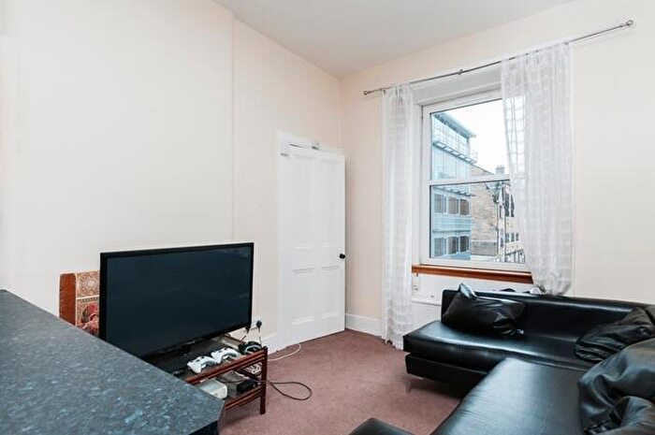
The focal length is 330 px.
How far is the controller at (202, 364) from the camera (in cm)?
180.4
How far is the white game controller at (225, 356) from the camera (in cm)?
203.2
